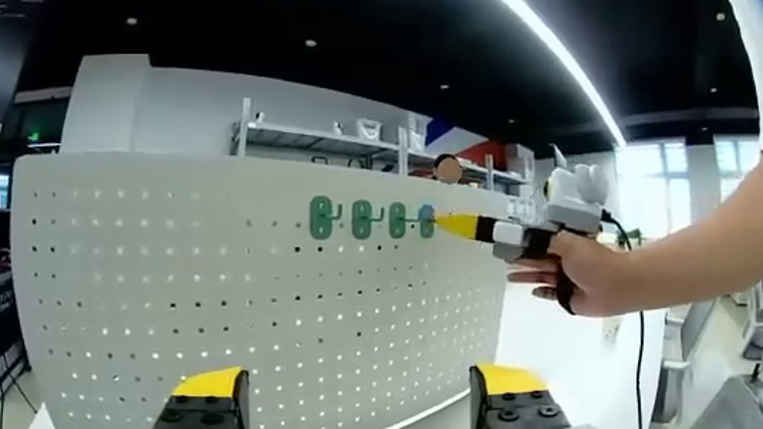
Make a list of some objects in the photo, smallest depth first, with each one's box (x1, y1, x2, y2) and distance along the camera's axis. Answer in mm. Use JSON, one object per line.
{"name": "green plastic hook", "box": [310, 196, 342, 240], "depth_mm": 316}
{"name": "green plastic hook", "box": [351, 200, 385, 240], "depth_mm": 343}
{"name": "metal shelf rack", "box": [233, 98, 527, 190], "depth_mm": 2167}

